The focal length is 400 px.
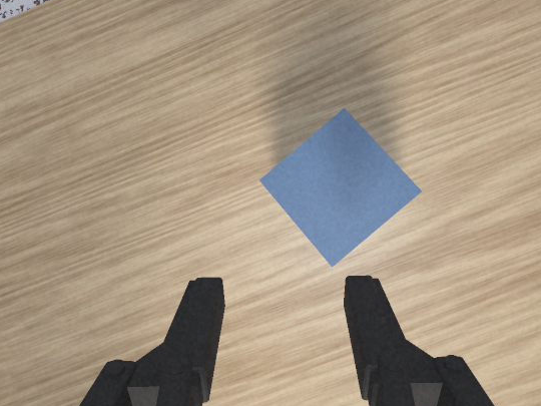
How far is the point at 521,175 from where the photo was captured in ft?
0.667

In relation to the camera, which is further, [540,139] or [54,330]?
[54,330]

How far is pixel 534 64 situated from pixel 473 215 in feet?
0.286

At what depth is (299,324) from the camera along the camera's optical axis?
0.213 meters

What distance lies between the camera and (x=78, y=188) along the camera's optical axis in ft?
0.800

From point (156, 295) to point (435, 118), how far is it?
0.180 meters

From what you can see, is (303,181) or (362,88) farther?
(362,88)

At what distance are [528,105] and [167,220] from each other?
0.204 metres

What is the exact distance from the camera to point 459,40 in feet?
0.713

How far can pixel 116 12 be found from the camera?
10.04 inches

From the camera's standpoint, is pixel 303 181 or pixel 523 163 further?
pixel 523 163

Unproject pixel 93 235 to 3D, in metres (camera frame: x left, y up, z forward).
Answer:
(0.102, -0.019, 0.239)

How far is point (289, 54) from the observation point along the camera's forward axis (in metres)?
0.233

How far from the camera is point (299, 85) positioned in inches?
9.03

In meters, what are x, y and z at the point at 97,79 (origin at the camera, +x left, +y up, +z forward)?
(0.105, 0.075, 0.251)

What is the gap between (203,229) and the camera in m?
0.228

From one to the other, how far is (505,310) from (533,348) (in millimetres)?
21
